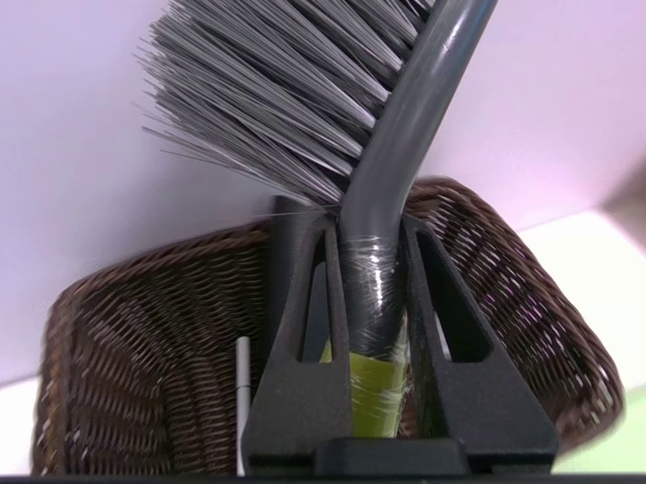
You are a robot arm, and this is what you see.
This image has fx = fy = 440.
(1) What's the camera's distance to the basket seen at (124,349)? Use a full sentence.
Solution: The camera is separated from the basket seen at (124,349) by 30.5 centimeters.
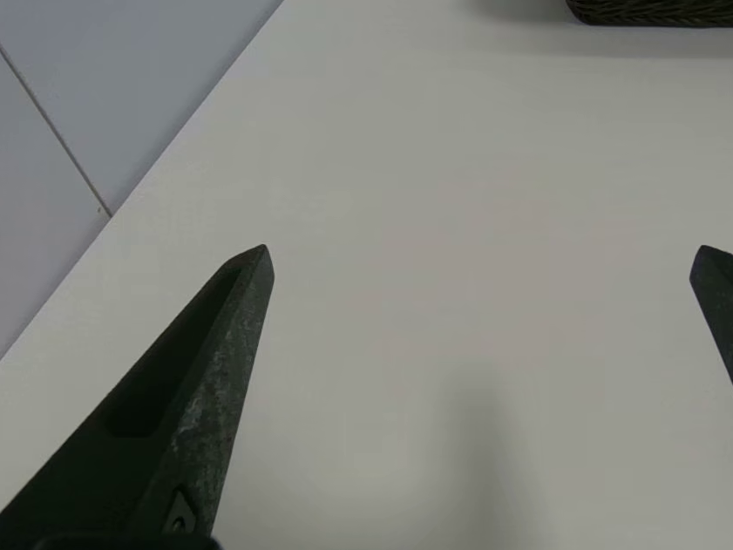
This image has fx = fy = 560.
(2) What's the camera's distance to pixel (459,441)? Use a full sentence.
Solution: The camera is separated from pixel (459,441) by 21.6 centimeters.
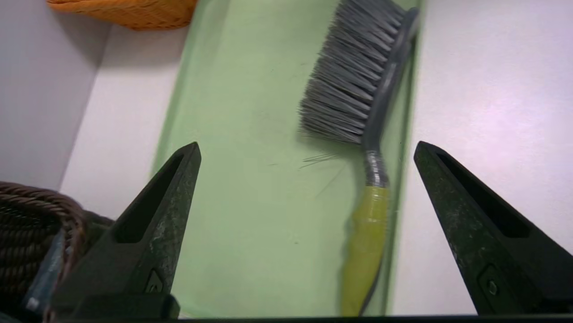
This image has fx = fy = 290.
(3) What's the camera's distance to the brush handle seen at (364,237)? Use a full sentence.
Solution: The camera is separated from the brush handle seen at (364,237) by 22.6 centimeters.
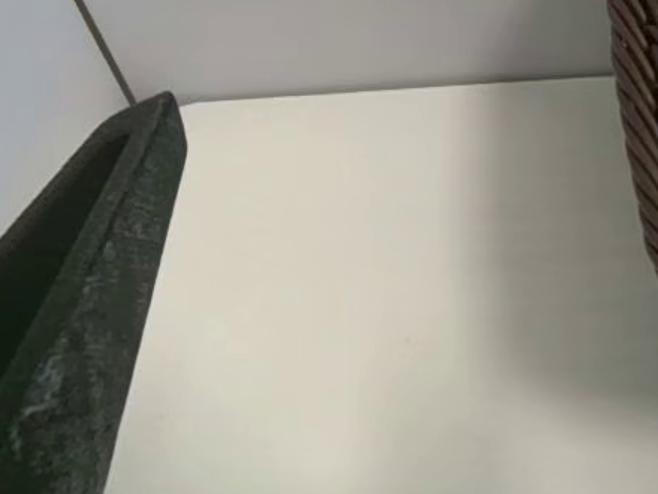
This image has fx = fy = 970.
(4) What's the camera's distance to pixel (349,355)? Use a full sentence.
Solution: The camera is separated from pixel (349,355) by 34.0 centimeters.
